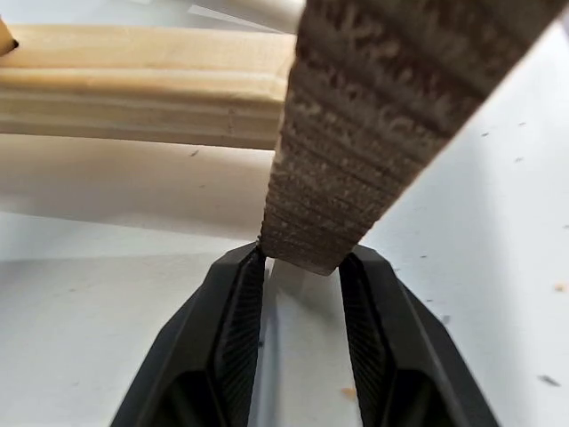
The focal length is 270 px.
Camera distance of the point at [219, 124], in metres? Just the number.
0.082
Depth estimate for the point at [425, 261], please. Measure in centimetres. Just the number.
10.6
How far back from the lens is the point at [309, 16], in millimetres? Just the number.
37
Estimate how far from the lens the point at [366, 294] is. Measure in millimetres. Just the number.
65
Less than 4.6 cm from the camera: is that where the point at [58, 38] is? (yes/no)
No.
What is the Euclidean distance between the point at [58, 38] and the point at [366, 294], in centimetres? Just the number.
12.5
